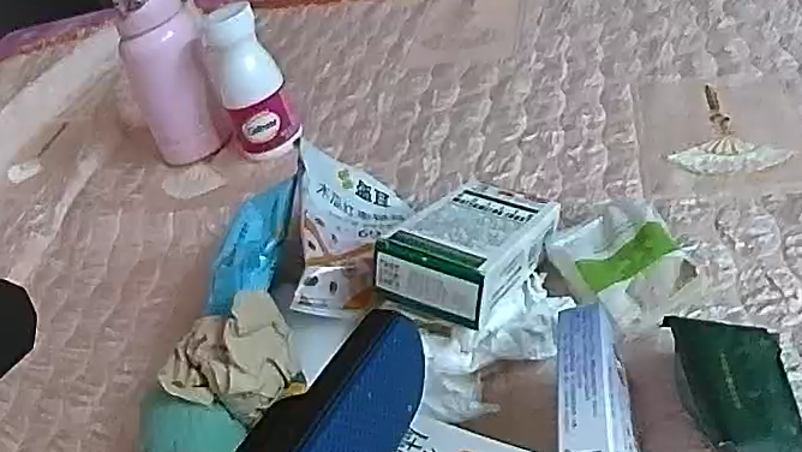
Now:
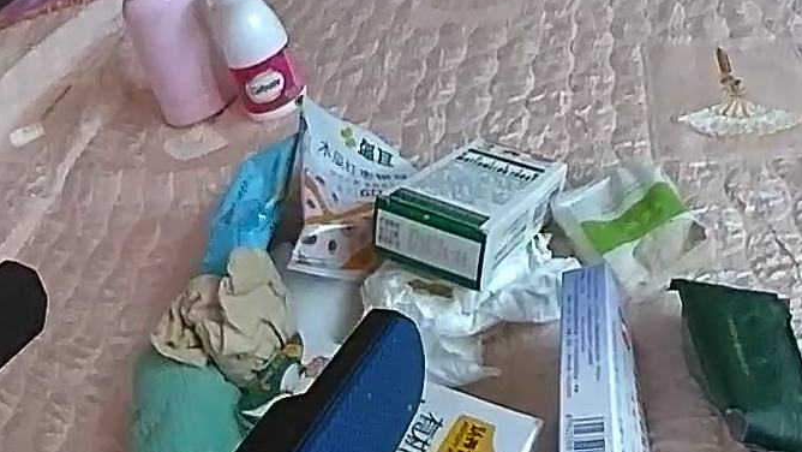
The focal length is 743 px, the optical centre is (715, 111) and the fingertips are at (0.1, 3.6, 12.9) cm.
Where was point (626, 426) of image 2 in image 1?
out of view
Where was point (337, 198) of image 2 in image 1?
[337, 240]
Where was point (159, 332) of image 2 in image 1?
[165, 372]
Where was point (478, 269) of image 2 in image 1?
[476, 310]
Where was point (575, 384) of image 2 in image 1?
[573, 419]
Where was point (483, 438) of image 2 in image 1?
out of view
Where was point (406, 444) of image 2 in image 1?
out of view
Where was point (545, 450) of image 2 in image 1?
out of view
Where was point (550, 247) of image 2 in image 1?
[545, 286]
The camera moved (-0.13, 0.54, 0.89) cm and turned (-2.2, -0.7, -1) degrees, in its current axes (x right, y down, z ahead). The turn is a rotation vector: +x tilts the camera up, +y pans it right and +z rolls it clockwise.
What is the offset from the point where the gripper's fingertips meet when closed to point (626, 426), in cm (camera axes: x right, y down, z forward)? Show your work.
In image 1: out of view, so can't triangulate
Depth by eye ~ 22.1 cm
Right of the camera ~ -2.9 cm
Down from the camera ~ 10.1 cm
Offset = (right, down, depth) - fingertips = (-2.9, 10.1, 22.1) - (0.1, 3.6, 12.9) = (-3.0, 6.5, 9.2) cm
Is that point where the fingertips would close? no
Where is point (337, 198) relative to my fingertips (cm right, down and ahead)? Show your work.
In image 1: (337, 240)
Lens distortion: too large to triangulate
Depth by eye ~ 32.0 cm
Right of the camera ~ -18.0 cm
Down from the camera ~ 4.2 cm
Offset = (right, down, depth) - fingertips = (-18.0, 4.2, 32.0) - (0.1, 3.6, 12.9) = (-18.1, 0.6, 19.1) cm
Is that point where the fingertips would close? no
